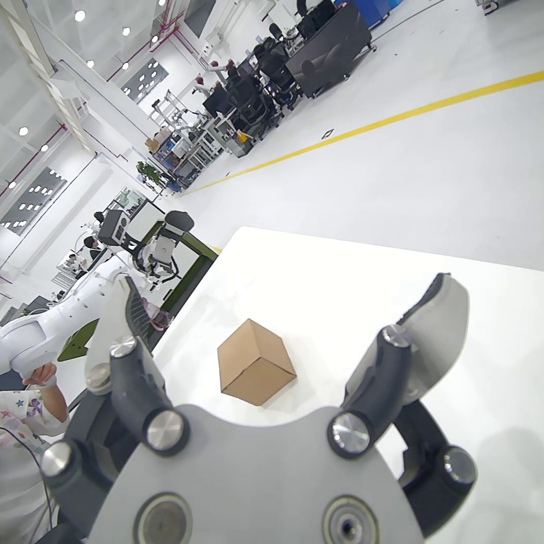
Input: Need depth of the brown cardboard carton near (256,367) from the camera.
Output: 34 centimeters.
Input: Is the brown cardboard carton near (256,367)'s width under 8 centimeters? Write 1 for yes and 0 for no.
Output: 0
